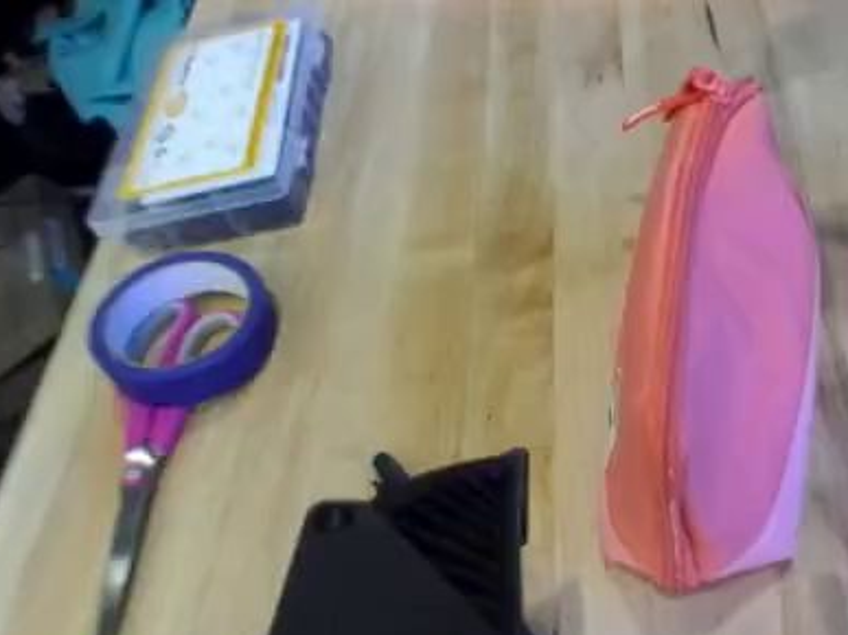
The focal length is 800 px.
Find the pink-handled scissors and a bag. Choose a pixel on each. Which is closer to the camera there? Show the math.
Pink-handled scissors: at (167, 342), depth: about 45.8 cm
Bag: at (717, 336), depth: about 29.0 cm
Depths: 29.0 < 45.8
Answer: bag
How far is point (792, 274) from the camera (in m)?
0.341
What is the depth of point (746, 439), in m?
0.289
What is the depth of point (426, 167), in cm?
50.4
